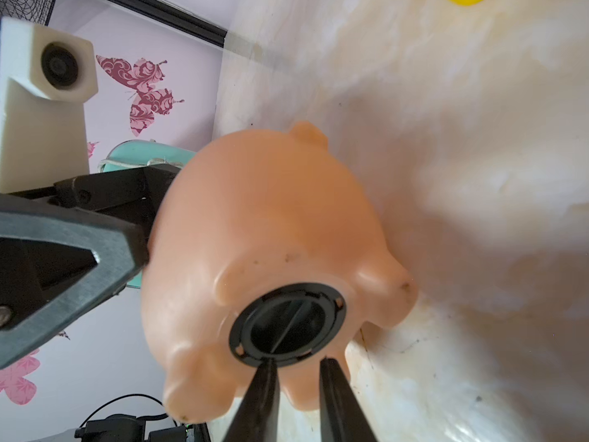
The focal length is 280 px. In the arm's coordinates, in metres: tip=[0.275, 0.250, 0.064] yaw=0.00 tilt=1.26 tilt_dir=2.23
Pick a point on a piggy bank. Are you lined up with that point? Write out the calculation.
Piggy bank: at (267, 238)
Where the gripper would land if lowered vertically: (414, 371)
Offset right in the picture: about 0.022 m (measured in the arm's xy plane; from this camera angle, the point appears left of the landing spot)
Offset up in the picture: about 0.037 m
Picture right, in the arm's axes = (cos(yaw), sin(yaw)) = (cos(0.00), sin(0.00)) = (1.000, 0.000)
Picture up, in the arm's axes = (-sin(yaw), cos(yaw)) = (0.000, 1.000)
Move = offset right * picture right + offset up * picture up = 0.022 * (1.000, 0.000) + 0.037 * (0.000, 1.000) = (0.022, 0.037) m
Goal = tip + move = (0.275, 0.250) + (0.022, 0.037) = (0.297, 0.287) m
Distance to move = sqrt(0.022^2 + 0.037^2) = 0.043 m
Lined up (within 0.02 m)? 0.043 >= 0.02, so no
